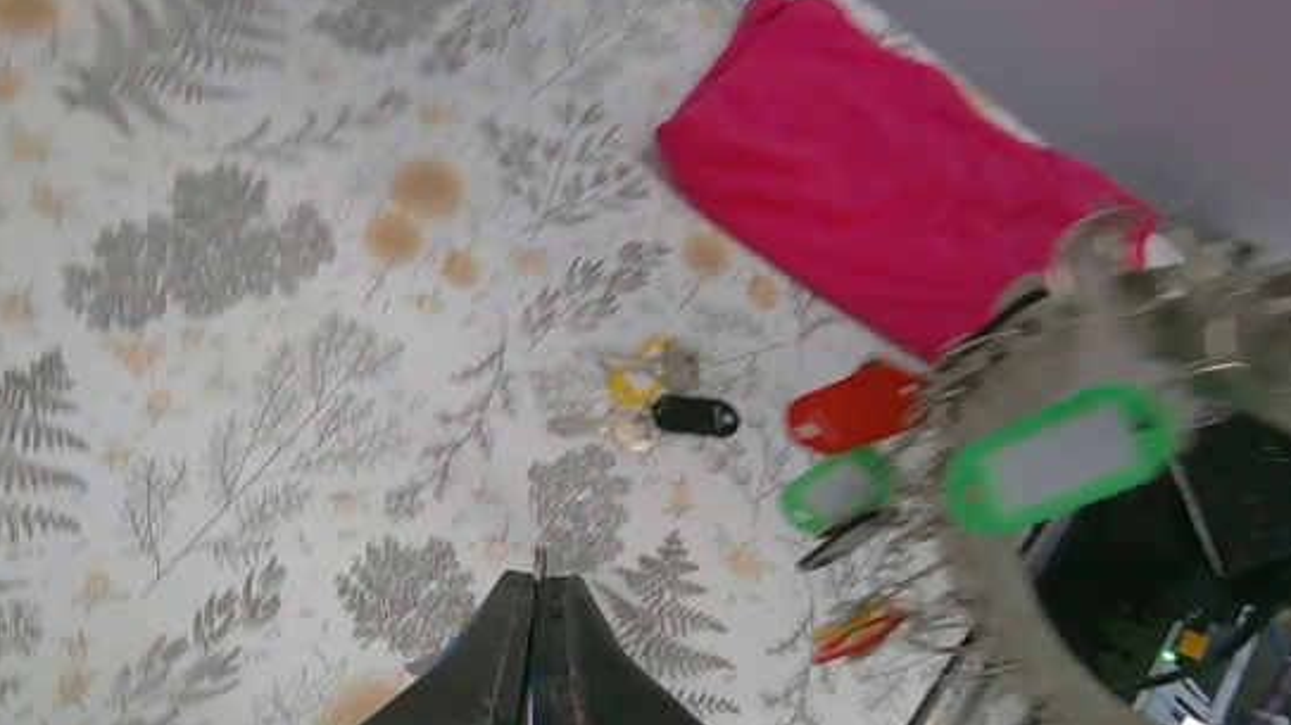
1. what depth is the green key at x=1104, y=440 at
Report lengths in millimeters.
About 179 millimeters.
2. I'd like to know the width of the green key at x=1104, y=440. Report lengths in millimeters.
About 21 millimeters.
